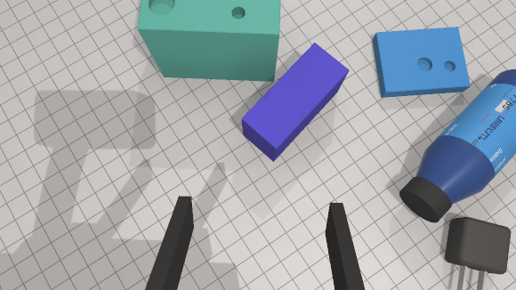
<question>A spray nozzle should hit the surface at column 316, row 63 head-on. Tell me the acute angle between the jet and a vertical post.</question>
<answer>0°</answer>
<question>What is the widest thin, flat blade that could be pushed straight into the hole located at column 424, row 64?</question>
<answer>0.01 meters</answer>
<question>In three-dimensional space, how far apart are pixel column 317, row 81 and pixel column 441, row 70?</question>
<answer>0.10 meters</answer>
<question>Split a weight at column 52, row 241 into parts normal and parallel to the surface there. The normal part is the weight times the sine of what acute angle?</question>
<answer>90°</answer>
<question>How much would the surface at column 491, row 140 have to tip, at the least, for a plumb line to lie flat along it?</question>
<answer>89°</answer>
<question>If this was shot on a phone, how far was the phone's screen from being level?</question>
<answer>15°</answer>
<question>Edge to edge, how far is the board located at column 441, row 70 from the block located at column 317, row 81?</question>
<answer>0.03 meters</answer>
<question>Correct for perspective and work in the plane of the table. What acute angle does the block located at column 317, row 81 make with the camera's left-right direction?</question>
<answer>48°</answer>
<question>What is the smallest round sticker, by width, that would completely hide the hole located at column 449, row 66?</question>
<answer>0.01 meters</answer>
